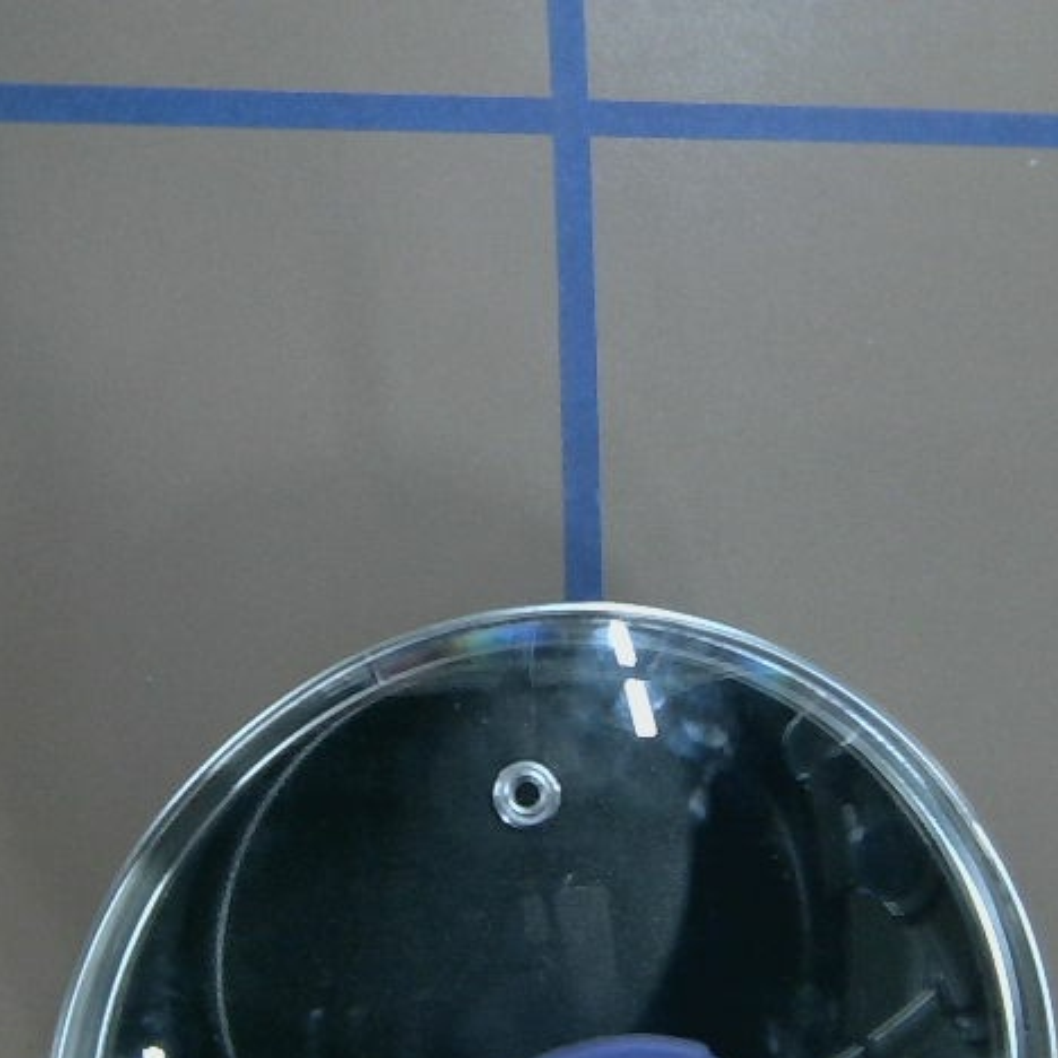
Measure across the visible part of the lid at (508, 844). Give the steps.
True size ≈ 16.6 cm
Opposite edges: (141, 844), (989, 844)
Size in the image = 989 - 141 = 848 px
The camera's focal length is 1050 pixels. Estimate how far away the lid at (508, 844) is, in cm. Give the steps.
Depth = focal length × true size / size in the image = 1050 × 16.6 / 848 = 20.6 cm
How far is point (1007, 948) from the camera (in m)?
0.205
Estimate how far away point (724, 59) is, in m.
0.284
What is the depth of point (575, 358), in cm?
27.5
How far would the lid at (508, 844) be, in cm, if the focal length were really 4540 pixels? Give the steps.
Depth = focal length × true size / size in the image = 4540 × 16.6 / 848 = 88.9 cm
